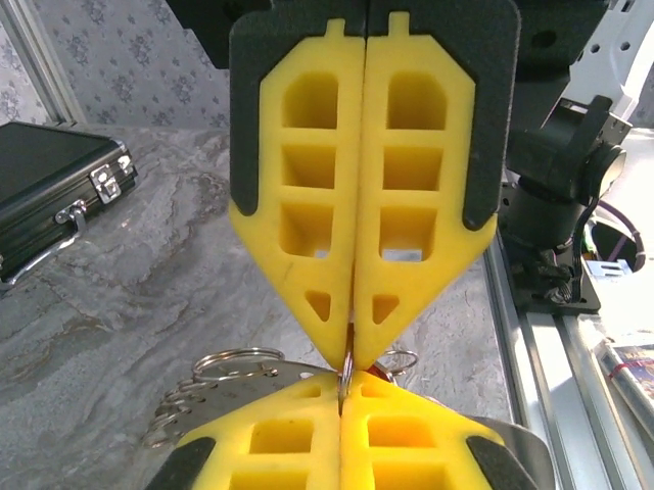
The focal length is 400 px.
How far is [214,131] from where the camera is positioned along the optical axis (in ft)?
2.098

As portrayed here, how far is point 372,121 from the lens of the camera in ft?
0.239

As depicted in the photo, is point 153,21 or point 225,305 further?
point 153,21

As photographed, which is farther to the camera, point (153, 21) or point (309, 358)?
point (153, 21)

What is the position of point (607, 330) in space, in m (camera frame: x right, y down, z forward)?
(0.229, 0.070, 0.329)

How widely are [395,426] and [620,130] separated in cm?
33.8

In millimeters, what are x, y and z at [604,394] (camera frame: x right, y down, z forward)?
(197, 107, 286)

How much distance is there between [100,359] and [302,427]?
12.38 inches

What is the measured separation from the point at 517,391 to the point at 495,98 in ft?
0.921

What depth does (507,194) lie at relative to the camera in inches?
16.76

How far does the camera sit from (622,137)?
0.312m

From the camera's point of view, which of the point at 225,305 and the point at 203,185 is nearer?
the point at 225,305

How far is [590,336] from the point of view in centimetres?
32.5

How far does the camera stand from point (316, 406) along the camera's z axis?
7.4 centimetres

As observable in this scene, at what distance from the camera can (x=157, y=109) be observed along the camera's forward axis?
739mm

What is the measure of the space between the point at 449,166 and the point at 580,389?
11.72 inches

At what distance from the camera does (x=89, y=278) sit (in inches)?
15.46
